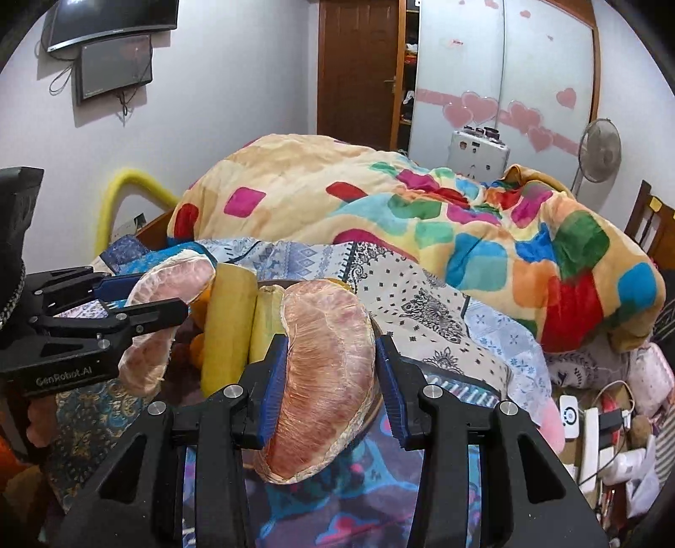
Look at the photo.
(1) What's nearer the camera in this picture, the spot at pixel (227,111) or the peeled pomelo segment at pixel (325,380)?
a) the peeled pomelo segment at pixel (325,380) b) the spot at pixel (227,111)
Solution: a) the peeled pomelo segment at pixel (325,380)
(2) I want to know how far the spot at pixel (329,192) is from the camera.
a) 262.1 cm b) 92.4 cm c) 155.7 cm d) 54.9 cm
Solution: d) 54.9 cm
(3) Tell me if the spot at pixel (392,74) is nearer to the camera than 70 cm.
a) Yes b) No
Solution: b) No
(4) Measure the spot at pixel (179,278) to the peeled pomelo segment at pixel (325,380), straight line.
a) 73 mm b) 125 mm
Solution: b) 125 mm
